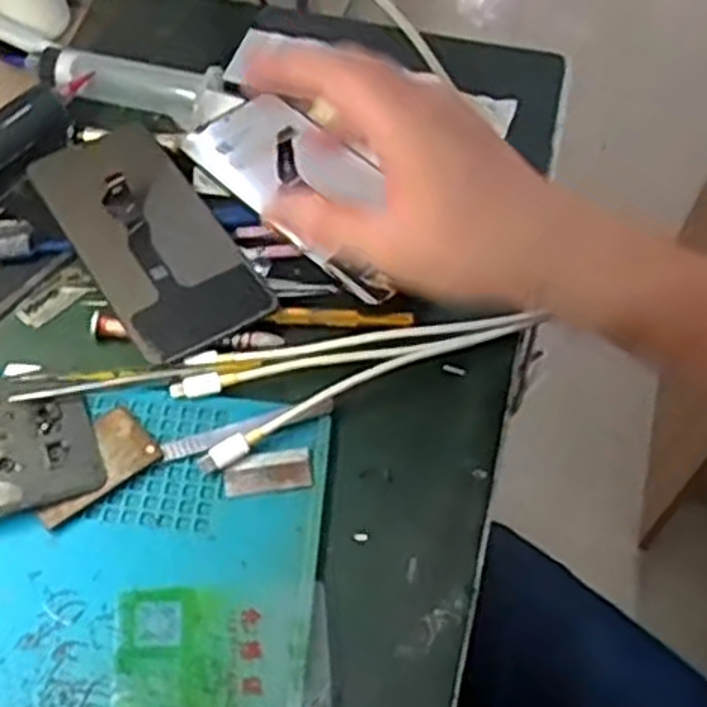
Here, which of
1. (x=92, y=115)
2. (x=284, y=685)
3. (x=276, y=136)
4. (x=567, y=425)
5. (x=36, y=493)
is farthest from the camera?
(x=567, y=425)

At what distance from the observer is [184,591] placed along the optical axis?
0.374 m

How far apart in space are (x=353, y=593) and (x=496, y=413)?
12.1 centimetres

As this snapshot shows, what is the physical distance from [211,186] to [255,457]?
0.172 metres

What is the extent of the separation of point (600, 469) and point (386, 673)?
3.145 feet

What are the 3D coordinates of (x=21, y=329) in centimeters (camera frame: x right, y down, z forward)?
(-16.7, -1.2, 45.2)

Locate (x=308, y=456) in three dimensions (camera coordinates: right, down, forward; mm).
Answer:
(-21, 47, 417)

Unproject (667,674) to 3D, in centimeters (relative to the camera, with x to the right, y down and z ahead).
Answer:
(21.1, 21.9, 63.8)

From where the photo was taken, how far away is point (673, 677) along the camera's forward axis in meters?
0.638

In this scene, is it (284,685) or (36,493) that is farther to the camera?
(36,493)

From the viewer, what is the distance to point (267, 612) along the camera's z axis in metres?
0.370

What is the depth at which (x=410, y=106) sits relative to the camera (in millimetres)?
362

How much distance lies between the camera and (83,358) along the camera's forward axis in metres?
0.443

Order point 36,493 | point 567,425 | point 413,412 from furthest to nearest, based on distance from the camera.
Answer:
point 567,425 > point 413,412 > point 36,493

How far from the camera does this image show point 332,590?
0.382 meters

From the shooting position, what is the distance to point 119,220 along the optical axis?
478 millimetres

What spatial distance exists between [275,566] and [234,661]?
0.143 feet

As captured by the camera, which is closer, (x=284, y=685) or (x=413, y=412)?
(x=284, y=685)

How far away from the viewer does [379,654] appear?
0.366 meters

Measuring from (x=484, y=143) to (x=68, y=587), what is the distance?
0.805ft

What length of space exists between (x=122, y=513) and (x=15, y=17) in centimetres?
34.3

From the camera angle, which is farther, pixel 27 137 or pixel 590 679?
pixel 590 679

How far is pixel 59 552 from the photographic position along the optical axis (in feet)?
1.247
